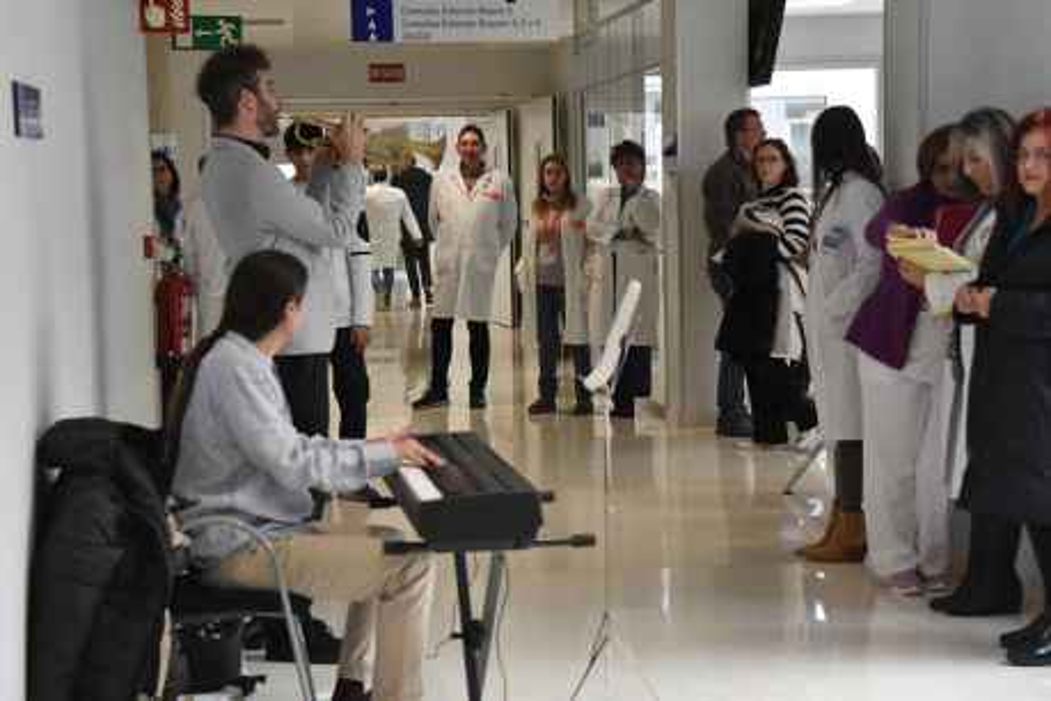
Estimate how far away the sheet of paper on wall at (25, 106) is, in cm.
339.2
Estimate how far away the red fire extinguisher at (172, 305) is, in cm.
555.5
